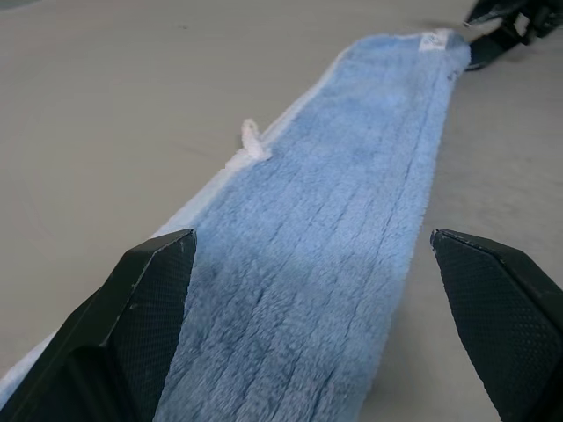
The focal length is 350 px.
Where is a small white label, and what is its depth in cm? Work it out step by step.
Position in the image: (435, 40)
Edges: (421, 40), (447, 40)
Span in pixels = 447 − 421 = 26 px
Real span ≈ 2.1 cm
Depth = focal length × real span / span in pixels = 350 × 2.1 / 26 = 28.3 cm
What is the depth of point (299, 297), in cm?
12.7
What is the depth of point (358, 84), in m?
0.261
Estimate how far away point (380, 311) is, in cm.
12.5
